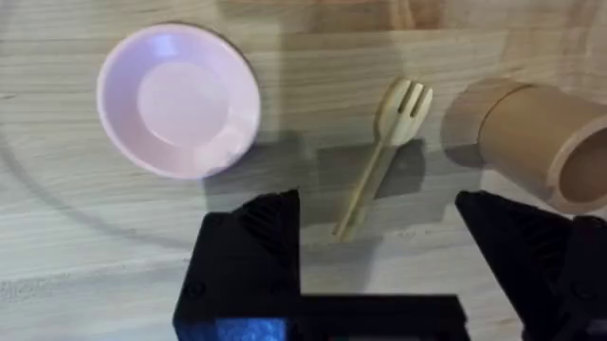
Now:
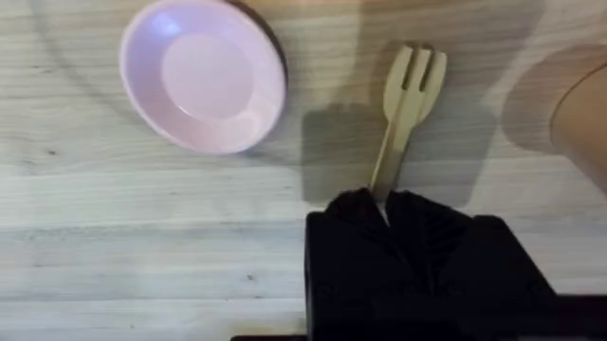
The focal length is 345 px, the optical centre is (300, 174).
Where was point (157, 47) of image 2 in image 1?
[137, 73]
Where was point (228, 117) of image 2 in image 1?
[202, 142]
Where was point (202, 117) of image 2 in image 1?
[176, 143]
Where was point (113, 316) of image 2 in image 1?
out of view
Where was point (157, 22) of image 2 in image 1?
[141, 48]
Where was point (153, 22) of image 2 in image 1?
[136, 48]
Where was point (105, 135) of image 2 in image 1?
[64, 167]
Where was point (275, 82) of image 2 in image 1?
[252, 106]
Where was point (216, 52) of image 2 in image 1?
[195, 79]
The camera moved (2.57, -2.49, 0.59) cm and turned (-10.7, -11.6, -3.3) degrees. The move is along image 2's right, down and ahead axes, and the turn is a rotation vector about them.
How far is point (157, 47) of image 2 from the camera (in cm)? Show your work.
Same point in image 1: (137, 73)
Lens distortion: small
Without the rotation = (137, 73) rotated by (10.7, 11.6, 3.3) degrees = (215, 1)
Shift in x = 215 - 157 = 58 px
Pixels from centre = 215 - 300 = -85 px
Depth = (focal length * move right - pixels from centre * move ahead) / shift = (345 * 2.57 - (-85) * 0.59) / 58 = (886.65 - (-50.15)) / 58 = 936.8 / 58 = 16.2 cm
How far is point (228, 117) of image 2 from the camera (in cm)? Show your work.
Same point in image 1: (202, 142)
Lens distortion: small
Without the rotation = (202, 142) rotated by (10.7, 11.6, 3.3) degrees = (276, 74)
Shift in x = 276 - 228 = 48 px
Pixels from centre = 276 - 300 = -24 px
Depth = (focal length * move right - pixels from centre * move ahead) / shift = (345 * 2.57 - (-24) * 0.59) / 48 = (886.65 - (-14.16)) / 48 = 900.81 / 48 = 18.8 cm
